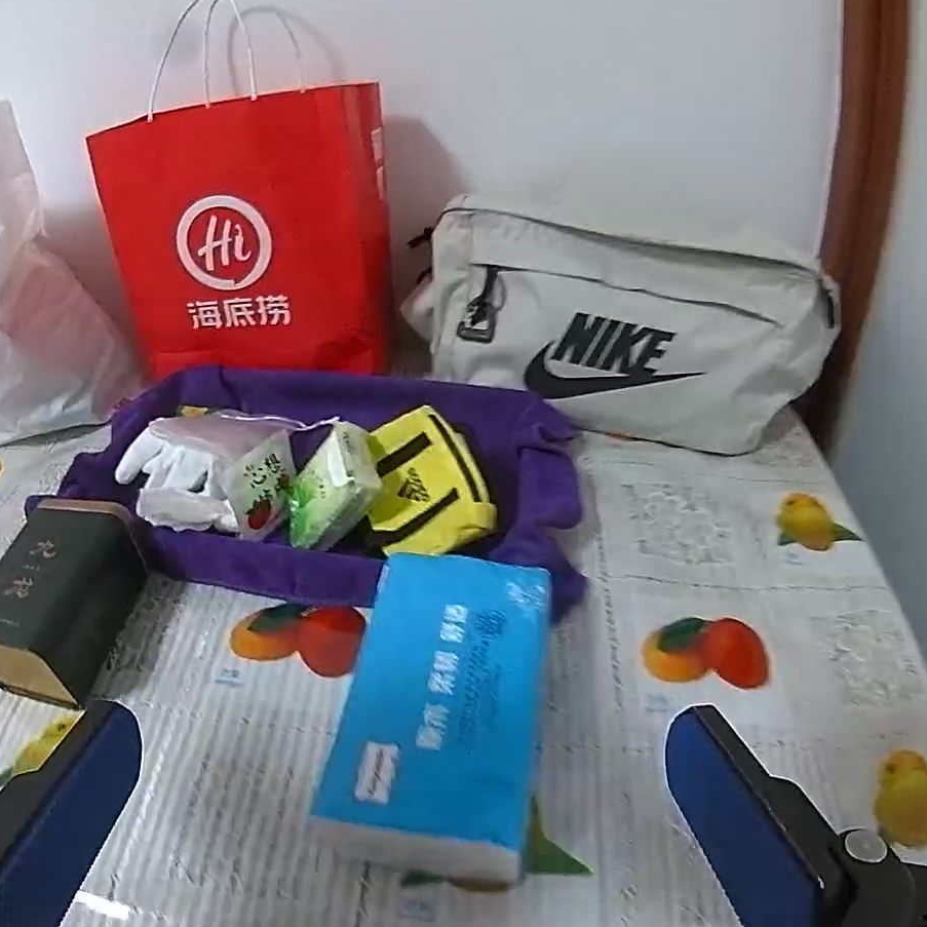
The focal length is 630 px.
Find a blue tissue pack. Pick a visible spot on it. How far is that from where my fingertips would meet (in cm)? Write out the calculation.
Where the fingertips would meet: at (409, 702), depth: about 12.9 cm
Blue tissue pack: at (428, 777), depth: about 24.2 cm
Forward = object depth - fingertip depth = 24.2 - 12.9 = 11.3 cm
Right of the fingertips: about 0.9 cm
Down from the fingertips: about 6.4 cm
Straight-line distance = sqrt(forward^2 + right^2 + down^2) = sqrt(11.3^2 + 0.9^2 + 6.4^2) = 13.0 cm
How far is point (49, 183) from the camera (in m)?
0.523
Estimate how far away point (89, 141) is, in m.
0.406
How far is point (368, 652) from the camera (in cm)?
29.5
